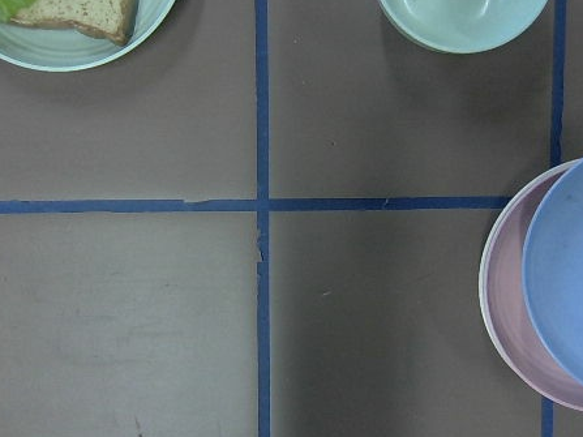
I want to know how far the spot at column 561, row 12 is from the spot at column 573, row 279. (in cm) Digits only.
21.5
Could you estimate how far the spot at column 545, row 393 is from the camera (cm)? Digits only.
48.3
If I'm looking through this camera, how far away is the spot at column 154, row 403 (cm)? Digits only.
50.9
distance from camera to the spot at column 402, row 231 (cm)? Digits only.
50.5
Let me know the depth of the spot at column 573, row 279. (in cm) Digits only.
49.2
More than 23 centimeters between the camera and the spot at column 9, row 425?
yes
